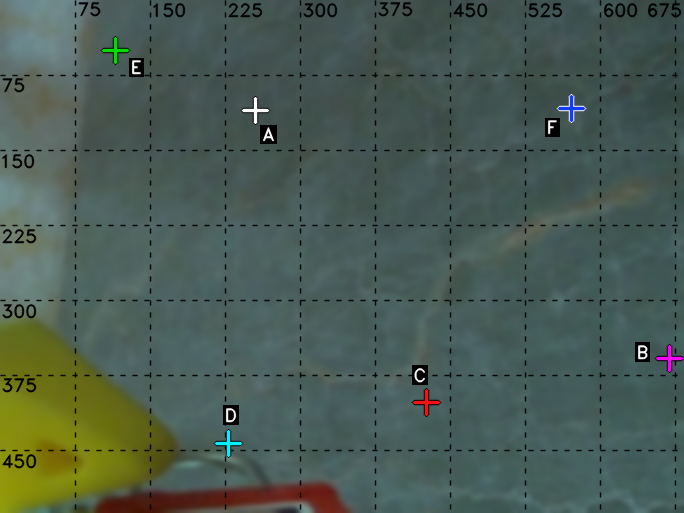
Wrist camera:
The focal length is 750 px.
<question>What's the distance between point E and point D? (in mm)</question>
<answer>Approximately 374 mm.</answer>
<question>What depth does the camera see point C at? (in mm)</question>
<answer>Approximately 274 mm.</answer>
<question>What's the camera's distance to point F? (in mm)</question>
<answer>Approximately 238 mm.</answer>
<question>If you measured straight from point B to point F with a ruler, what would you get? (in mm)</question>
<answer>Approximately 82 mm.</answer>
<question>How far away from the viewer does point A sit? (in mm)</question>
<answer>Approximately 404 mm.</answer>
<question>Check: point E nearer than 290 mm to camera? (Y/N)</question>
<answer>N.</answer>
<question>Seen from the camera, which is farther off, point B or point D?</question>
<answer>Point D.</answer>
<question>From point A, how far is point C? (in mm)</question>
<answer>Approximately 200 mm.</answer>
